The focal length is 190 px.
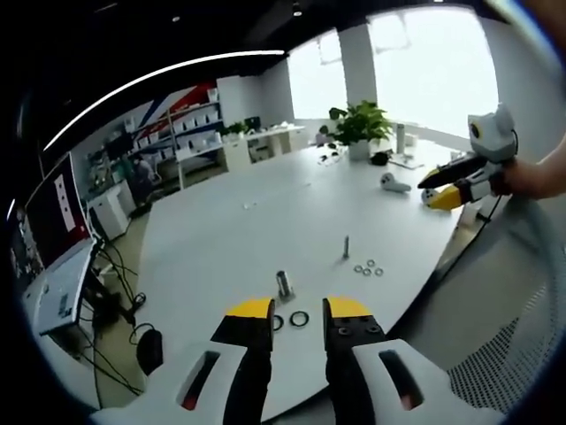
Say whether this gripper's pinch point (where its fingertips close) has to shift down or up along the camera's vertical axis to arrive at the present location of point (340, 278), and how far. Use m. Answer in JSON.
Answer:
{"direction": "down", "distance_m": 0.073}

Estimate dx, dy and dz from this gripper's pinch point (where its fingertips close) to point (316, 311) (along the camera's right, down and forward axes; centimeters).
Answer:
(3.8, 11.6, 17.4)

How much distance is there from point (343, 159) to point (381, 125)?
0.311 meters

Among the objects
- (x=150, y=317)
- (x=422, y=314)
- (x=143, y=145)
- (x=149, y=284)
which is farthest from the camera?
(x=143, y=145)

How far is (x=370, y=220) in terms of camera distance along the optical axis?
502 mm

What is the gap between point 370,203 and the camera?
0.587m

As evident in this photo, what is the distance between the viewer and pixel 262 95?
4.668 meters

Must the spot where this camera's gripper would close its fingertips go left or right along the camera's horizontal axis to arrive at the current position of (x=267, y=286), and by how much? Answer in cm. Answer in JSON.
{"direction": "left", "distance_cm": 5.5}

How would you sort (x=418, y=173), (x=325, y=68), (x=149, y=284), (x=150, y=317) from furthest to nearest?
(x=325, y=68)
(x=418, y=173)
(x=149, y=284)
(x=150, y=317)

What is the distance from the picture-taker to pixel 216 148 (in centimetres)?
275.7

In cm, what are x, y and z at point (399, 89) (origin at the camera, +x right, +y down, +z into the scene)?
(142.4, -174.2, 185.7)

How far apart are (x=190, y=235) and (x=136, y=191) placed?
3860 millimetres

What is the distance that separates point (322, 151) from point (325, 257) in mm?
1020

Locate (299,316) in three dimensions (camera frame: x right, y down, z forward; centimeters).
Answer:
(0.6, 17.3, 29.2)

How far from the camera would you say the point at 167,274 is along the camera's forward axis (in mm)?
399

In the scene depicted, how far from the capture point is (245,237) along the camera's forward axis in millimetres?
509

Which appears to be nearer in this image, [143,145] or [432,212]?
[432,212]

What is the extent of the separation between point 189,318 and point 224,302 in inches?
3.38

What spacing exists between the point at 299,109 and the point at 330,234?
416.9cm

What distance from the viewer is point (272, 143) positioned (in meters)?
3.746

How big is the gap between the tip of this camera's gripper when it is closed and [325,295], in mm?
229

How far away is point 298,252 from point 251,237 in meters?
0.150

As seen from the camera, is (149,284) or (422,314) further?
(149,284)

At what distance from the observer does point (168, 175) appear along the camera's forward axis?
387.3cm

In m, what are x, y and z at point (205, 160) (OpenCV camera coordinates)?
(-2.643, -1.625, 4.862)

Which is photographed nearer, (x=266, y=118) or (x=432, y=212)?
(x=432, y=212)

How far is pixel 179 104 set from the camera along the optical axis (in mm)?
3798
